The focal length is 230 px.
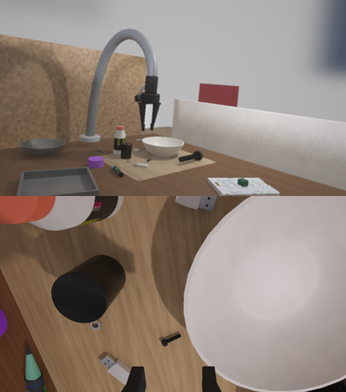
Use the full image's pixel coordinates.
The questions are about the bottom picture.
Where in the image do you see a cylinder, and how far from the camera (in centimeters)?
(88, 288), 16.4 centimeters

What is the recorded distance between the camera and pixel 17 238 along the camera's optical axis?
21.1cm

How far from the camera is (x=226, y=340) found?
0.21m

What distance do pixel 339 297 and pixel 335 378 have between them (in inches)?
2.77

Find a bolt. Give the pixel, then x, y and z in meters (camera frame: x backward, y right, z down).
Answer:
(170, 340), at (-0.235, -0.002, 0.047)

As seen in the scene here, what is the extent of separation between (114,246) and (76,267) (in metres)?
0.04

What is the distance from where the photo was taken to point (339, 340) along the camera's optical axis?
0.642 ft

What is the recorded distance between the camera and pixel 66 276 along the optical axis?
16.2cm

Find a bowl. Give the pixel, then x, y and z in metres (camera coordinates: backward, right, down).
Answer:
[299, 284], at (-0.206, 0.117, -0.008)

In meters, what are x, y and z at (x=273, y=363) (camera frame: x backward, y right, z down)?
(-0.209, 0.094, 0.065)

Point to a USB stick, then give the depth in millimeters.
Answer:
(195, 197), 180 millimeters

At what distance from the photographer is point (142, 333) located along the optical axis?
0.24m

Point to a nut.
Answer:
[95,326]

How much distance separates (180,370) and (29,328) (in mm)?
162

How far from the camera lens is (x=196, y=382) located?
260mm

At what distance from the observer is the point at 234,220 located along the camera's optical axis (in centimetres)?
15.4

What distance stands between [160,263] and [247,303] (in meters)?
0.09

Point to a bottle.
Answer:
[47, 200]

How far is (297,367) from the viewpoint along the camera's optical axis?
20.3cm

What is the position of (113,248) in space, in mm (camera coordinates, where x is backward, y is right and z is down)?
(-209, -52, -39)
